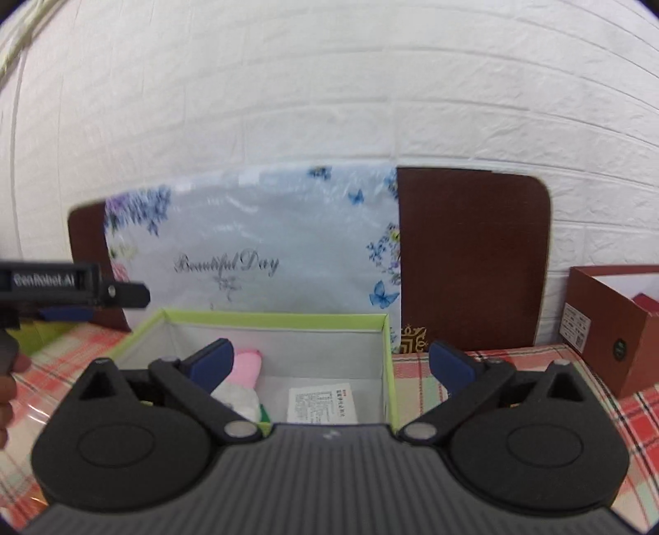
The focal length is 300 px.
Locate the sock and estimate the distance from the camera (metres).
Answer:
[244,368], 0.316 metres

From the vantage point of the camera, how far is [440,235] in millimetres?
352

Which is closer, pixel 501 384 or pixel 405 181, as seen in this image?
pixel 501 384

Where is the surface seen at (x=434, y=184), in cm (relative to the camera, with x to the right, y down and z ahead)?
(12.4, -9.6, 34.0)

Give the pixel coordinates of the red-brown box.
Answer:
[609,329]

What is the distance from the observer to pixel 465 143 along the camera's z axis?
13.29 inches

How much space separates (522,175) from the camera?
31.8cm

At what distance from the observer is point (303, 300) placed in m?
0.398

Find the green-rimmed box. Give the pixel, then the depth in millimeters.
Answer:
(271,319), 324 millimeters

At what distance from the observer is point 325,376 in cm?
33.8

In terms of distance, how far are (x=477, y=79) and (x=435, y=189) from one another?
6.68 inches

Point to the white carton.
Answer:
(321, 405)

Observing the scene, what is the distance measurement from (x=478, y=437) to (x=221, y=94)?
1.516ft

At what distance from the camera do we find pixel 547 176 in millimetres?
325

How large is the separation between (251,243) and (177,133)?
0.215 metres

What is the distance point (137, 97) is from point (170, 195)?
206 mm

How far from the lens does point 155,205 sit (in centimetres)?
40.3

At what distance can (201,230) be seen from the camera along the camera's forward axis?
1.308ft

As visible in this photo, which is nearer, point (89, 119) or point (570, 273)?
point (570, 273)

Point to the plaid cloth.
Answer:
[633, 426]

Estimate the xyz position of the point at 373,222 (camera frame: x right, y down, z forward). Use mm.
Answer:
(53, -52, 362)

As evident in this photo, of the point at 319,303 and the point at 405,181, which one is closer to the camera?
the point at 405,181
